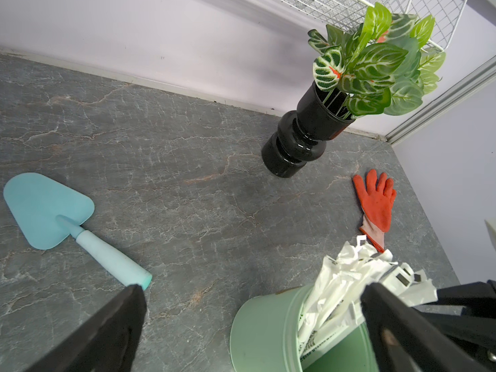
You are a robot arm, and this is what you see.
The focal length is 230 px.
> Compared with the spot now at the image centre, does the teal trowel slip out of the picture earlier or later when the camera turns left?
later
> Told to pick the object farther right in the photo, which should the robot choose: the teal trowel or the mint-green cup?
the mint-green cup
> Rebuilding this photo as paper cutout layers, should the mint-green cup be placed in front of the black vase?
yes
